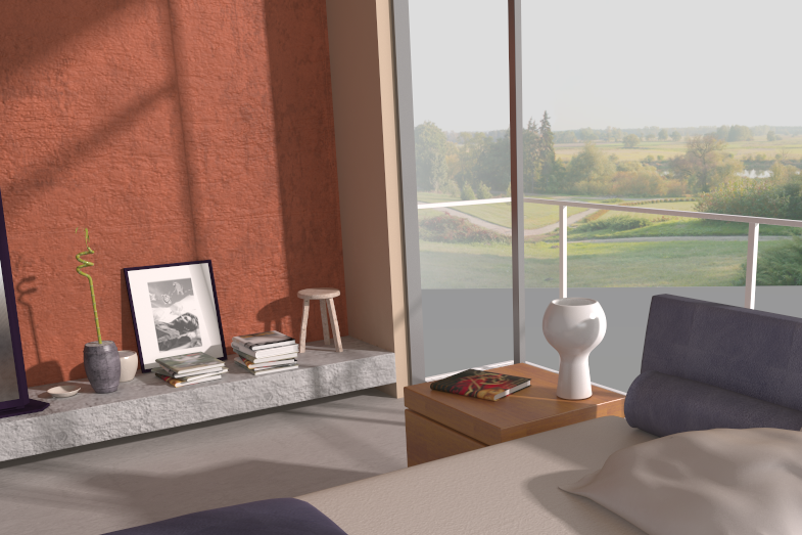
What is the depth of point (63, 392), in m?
4.417
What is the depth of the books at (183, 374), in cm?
470.0
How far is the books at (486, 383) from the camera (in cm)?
336.0
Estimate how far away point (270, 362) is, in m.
4.878
